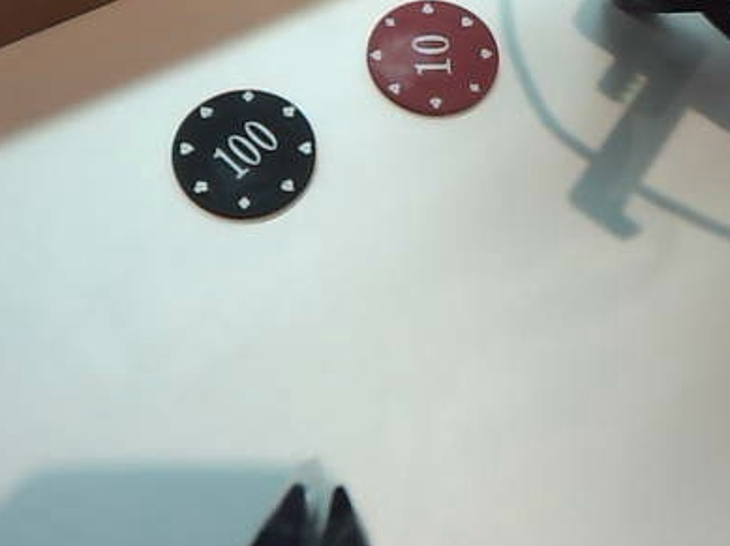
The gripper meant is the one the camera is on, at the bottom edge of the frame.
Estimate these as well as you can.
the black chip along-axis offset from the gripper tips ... 0.139 m
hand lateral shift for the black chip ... 0.034 m to the left
